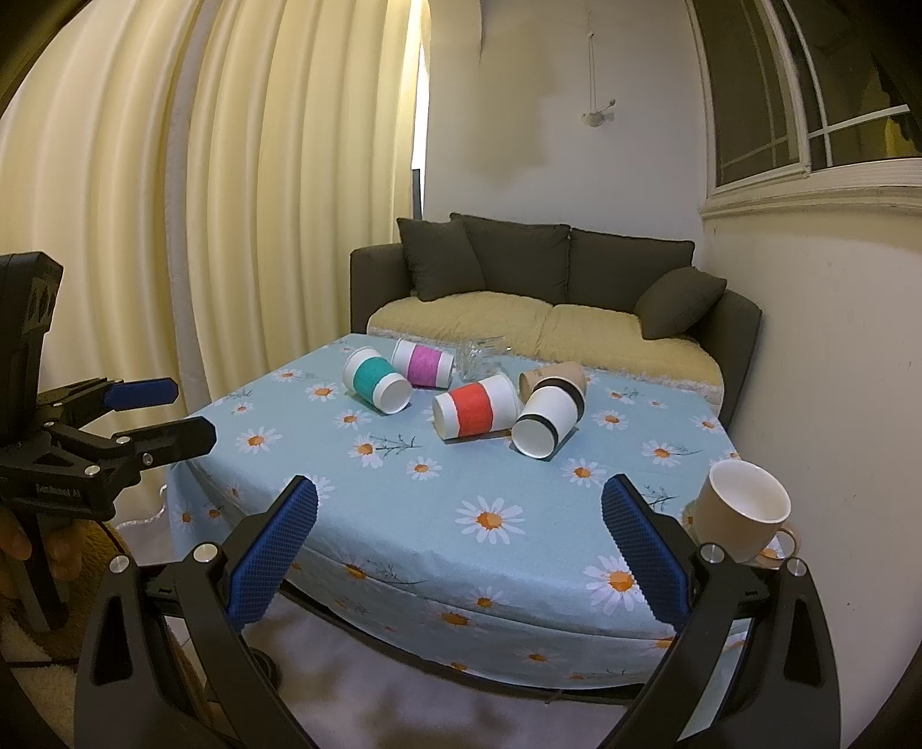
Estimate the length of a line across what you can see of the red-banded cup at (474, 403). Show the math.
Real size ≈ 6.4 cm
Endpoints: (467, 384), (485, 434)
Size in the image = sqrt((485 - 467)^2 + (434 - 384)^2) = 53 px
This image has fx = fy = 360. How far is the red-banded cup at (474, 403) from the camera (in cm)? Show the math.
Distance from the camera = focal length * real size / size in the image = 360 * 6.4 / 53 = 43.5 cm
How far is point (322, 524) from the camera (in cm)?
29.9
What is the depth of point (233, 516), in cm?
38.8
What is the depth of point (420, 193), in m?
1.74
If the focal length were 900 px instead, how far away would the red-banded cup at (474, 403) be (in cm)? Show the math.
Distance from the camera = focal length * real size / size in the image = 900 * 6.4 / 53 = 108.7 cm
